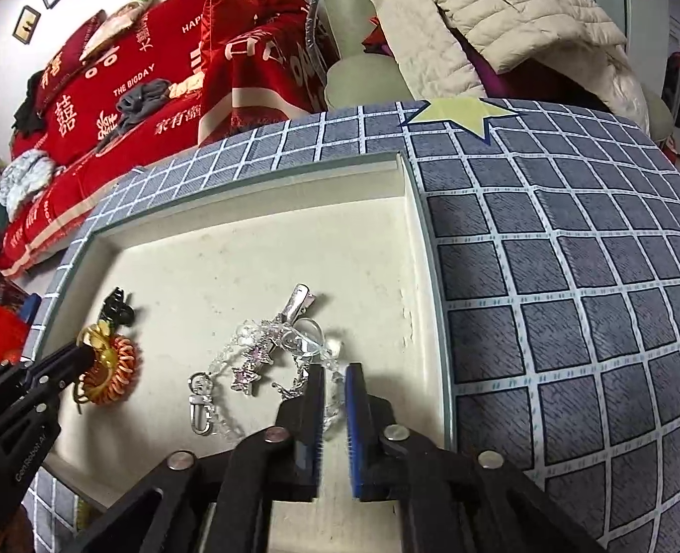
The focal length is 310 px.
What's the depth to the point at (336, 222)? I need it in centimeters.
20

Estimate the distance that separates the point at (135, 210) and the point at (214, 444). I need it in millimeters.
297

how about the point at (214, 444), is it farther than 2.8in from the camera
Yes

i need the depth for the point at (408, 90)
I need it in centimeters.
45

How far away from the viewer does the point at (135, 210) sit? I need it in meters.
0.30

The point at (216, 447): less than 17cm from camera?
Yes

